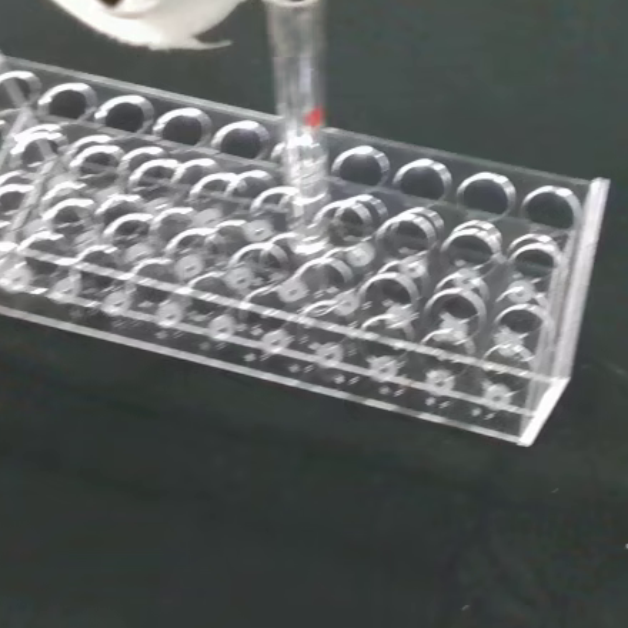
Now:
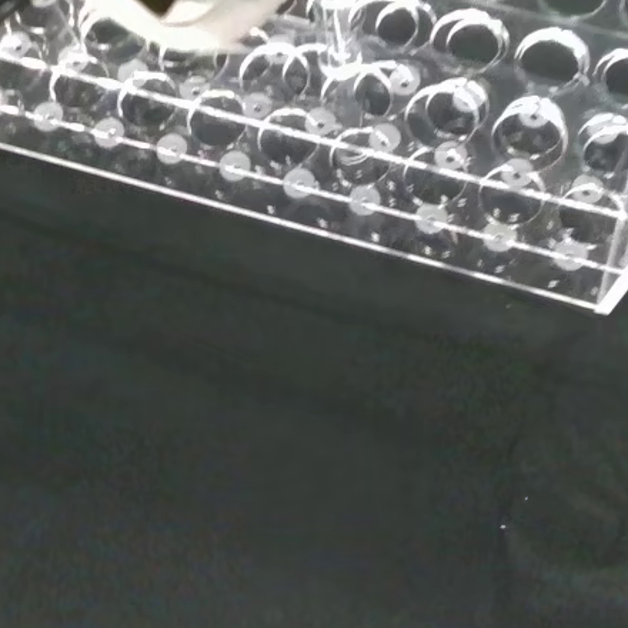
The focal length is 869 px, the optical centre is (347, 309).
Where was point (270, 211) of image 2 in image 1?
[249, 363]
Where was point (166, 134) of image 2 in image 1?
[164, 306]
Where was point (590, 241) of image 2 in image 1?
[510, 389]
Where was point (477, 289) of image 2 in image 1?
[422, 426]
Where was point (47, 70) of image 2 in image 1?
[65, 255]
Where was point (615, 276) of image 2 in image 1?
[530, 417]
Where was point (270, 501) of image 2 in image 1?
[252, 615]
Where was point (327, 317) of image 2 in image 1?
[298, 454]
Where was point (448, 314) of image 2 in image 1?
[398, 450]
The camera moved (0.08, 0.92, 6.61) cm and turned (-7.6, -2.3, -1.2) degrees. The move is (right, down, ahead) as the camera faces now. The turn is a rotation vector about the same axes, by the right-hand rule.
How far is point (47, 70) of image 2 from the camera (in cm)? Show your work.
In image 1: (65, 255)
Lens distortion: small
Corrected for the turn = (65, 255) rotated by (7.6, 2.3, 1.2) degrees = (101, 133)
Disparity in y = 133 - 70 = 63 px
Pixels from centre = 133 - 309 = -176 px
Depth = (focal length · move down - pixels from centre · move ahead) / disparity = (869 · 0.92 - (-176) · 6.61) / 63 = (799.48 - (-1163.36)) / 63 = 1962.84 / 63 = 31.2 cm
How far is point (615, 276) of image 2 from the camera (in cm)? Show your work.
In image 1: (530, 417)
Lens distortion: small
Corrected for the turn = (530, 417) rotated by (7.6, 2.3, 1.2) degrees = (564, 306)
Disparity in x = 564 - 615 = -51 px
Pixels from centre = 564 - 347 = 217 px
Depth = (focal length · move right - pixels from centre · move ahead) / disparity = (869 · 0.08 - 217 · 6.61) / (-51) = (69.52 - 1434.37) / (-51) = -1364.85 / (-51) = 26.8 cm
